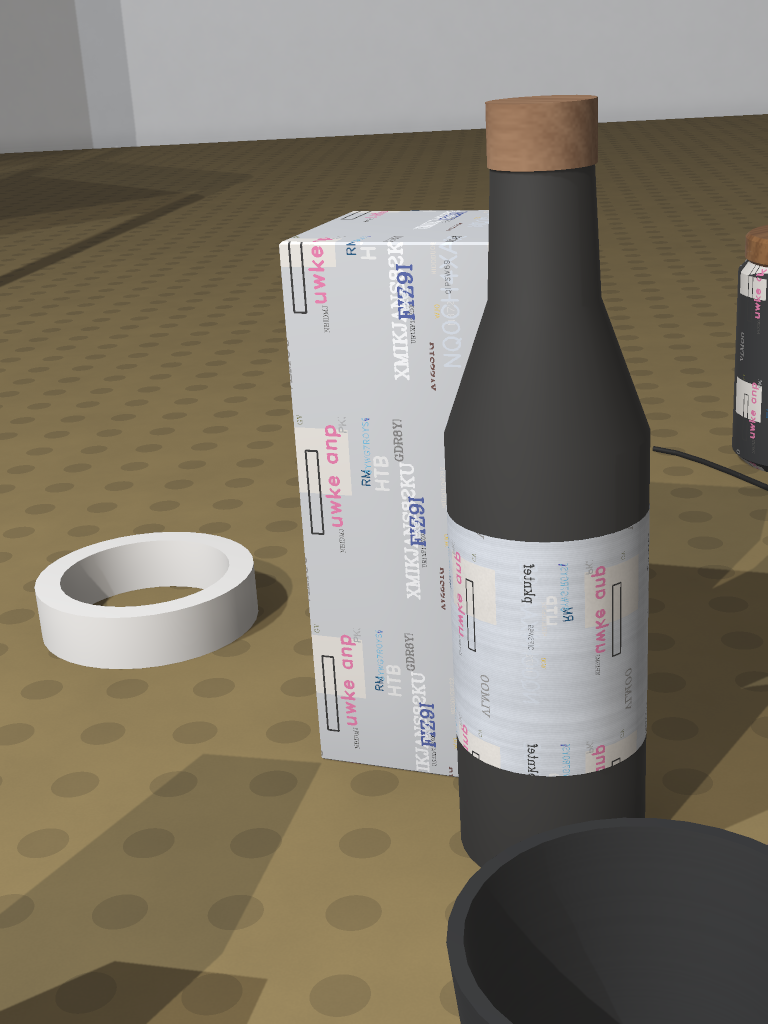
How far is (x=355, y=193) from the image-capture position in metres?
2.013

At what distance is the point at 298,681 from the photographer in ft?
1.807

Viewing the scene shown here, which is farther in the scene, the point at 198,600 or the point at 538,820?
the point at 198,600

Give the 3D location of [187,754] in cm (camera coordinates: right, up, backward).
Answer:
(-7.3, -9.1, -50.1)

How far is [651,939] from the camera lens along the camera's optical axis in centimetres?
27.1

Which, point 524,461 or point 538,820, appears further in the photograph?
point 538,820

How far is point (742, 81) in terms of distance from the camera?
9.361ft

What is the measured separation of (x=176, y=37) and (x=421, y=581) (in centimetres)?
272.0

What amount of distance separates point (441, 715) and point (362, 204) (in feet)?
4.968

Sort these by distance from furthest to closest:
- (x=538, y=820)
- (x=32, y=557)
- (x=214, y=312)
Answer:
(x=214, y=312) → (x=32, y=557) → (x=538, y=820)

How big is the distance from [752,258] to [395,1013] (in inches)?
19.48

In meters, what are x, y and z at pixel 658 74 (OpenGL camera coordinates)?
(0.586, 0.933, -2.862)

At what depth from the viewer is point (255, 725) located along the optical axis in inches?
20.42

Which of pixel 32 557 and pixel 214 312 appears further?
pixel 214 312

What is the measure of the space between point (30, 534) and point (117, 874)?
0.332 metres

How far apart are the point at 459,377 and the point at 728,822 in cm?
17.1

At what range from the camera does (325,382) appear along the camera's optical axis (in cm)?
43.8

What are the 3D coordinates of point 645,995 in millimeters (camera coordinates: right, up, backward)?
(53, -99, -274)

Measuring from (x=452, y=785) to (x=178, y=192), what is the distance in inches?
71.70

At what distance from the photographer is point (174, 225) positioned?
5.921ft

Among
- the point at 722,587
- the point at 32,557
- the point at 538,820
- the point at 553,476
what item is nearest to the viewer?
the point at 553,476

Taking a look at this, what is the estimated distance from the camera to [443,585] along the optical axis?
449 millimetres

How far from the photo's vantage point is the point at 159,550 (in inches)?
25.39
